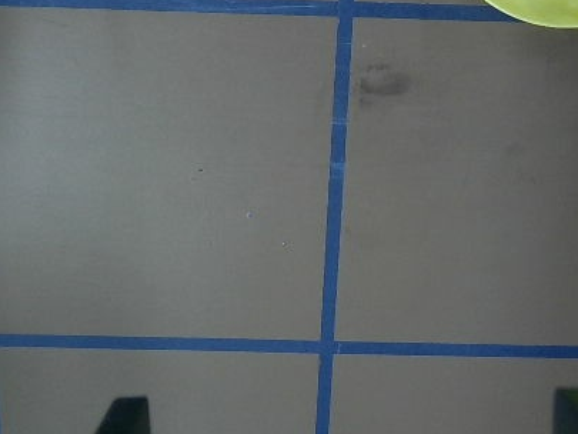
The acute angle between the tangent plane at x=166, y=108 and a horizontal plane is 0°.
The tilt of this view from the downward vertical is 18°.
